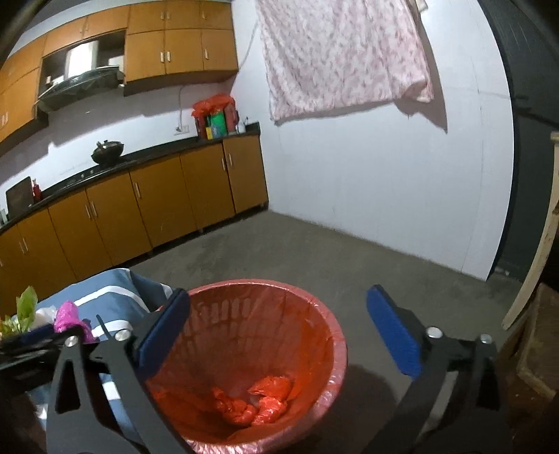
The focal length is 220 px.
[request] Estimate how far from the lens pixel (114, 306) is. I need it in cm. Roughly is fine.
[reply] 29 cm
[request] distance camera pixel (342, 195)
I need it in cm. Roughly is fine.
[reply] 138 cm
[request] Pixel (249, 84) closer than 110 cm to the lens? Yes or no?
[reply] no
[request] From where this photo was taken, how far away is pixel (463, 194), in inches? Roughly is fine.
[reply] 30 in
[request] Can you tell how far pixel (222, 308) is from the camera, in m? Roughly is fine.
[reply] 0.35 m
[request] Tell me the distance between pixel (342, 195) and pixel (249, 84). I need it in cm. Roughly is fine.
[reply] 135 cm
